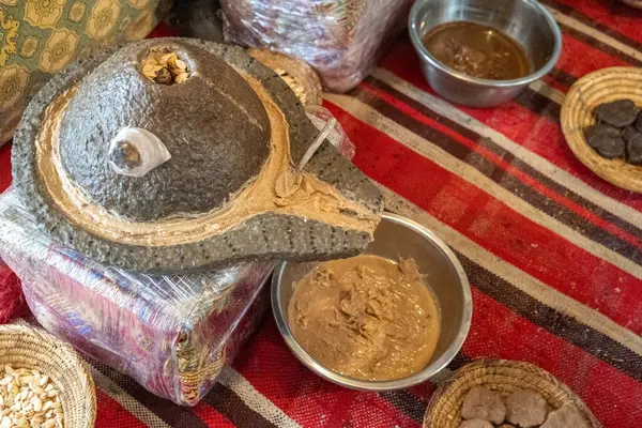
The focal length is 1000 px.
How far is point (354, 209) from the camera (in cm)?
105.8
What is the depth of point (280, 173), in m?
1.061
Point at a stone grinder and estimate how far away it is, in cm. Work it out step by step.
Position in the image: (185, 164)
Edges: (18, 128), (381, 202)
Apparent size = sqrt((381 - 18)^2 + (202 - 128)^2) = 370 px
Actual size ≈ 37.5 cm
Distance from the camera = focal length * actual size / apparent size = 1000 * 37.5 / 370 = 101.4 cm
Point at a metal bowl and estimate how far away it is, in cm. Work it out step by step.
Position in the image: (437, 277)
Edges: (276, 322), (467, 281)
Apparent size = sqrt((467 - 276)^2 + (322 - 281)^2) = 195 px
Actual size ≈ 25.0 cm
Distance from the camera = focal length * actual size / apparent size = 1000 * 25.0 / 195 = 128.2 cm
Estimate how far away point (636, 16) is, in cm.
173.1
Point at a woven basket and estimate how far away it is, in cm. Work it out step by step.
Position in the image: (293, 73)
Edges: (251, 48), (322, 98)
Apparent size = sqrt((322 - 251)^2 + (98 - 48)^2) = 87 px
Actual size ≈ 12.6 cm
Distance from the camera = focal length * actual size / apparent size = 1000 * 12.6 / 87 = 144.8 cm
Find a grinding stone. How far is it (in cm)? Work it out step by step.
Position in the image: (224, 244)
Edges: (12, 161), (381, 209)
Apparent size = sqrt((381 - 12)^2 + (209 - 161)^2) = 372 px
Actual size ≈ 38.1 cm
Distance from the camera = focal length * actual size / apparent size = 1000 * 38.1 / 372 = 102.4 cm
